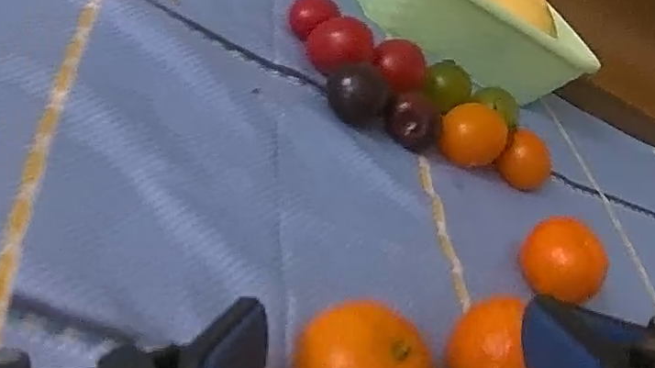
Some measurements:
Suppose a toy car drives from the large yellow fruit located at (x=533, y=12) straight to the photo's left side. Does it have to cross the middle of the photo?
yes
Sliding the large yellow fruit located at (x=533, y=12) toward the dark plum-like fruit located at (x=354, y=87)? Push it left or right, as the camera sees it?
left
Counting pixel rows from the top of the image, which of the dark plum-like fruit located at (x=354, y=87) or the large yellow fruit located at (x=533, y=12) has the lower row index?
the large yellow fruit
